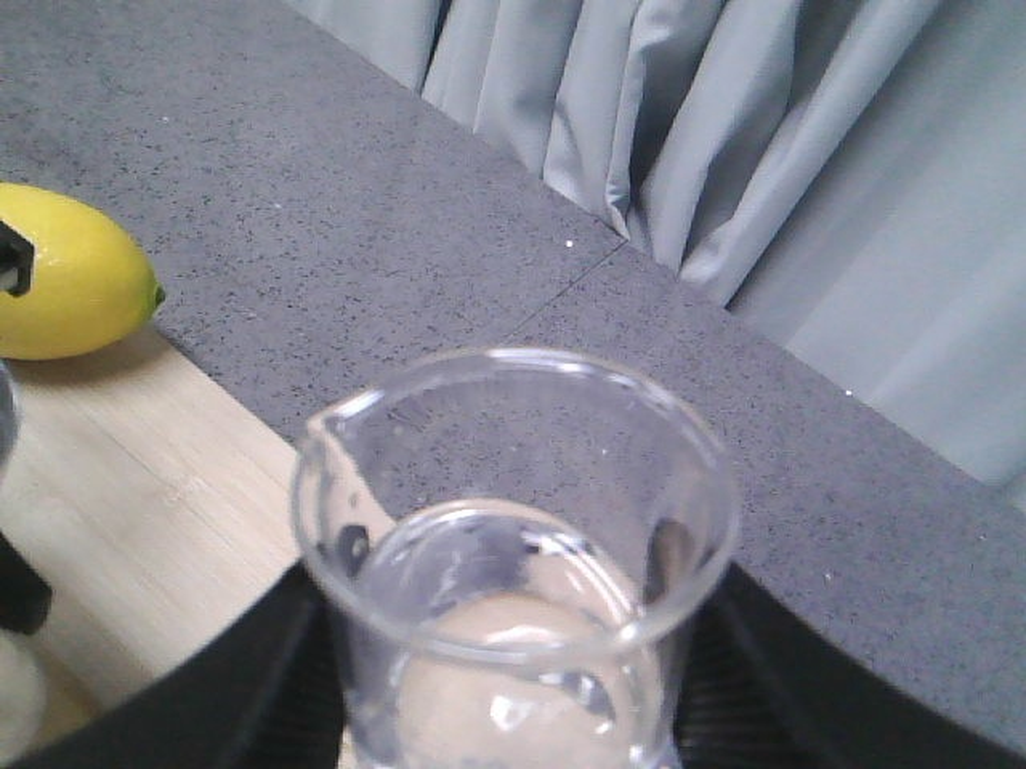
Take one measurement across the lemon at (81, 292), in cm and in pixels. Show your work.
Physical size ≈ 5.6 cm
Edges: (81, 202), (81, 353)
Apparent size = 353 - 202 = 151 px
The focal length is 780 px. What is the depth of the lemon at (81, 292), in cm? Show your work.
Distance from the camera = focal length × physical size / apparent size = 780 × 5.6 / 151 = 28.9 cm
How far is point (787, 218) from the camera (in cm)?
53.4
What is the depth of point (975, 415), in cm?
50.1
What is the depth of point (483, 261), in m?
0.49
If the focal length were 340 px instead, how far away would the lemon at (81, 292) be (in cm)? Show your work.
Distance from the camera = focal length × physical size / apparent size = 340 × 5.6 / 151 = 12.6 cm
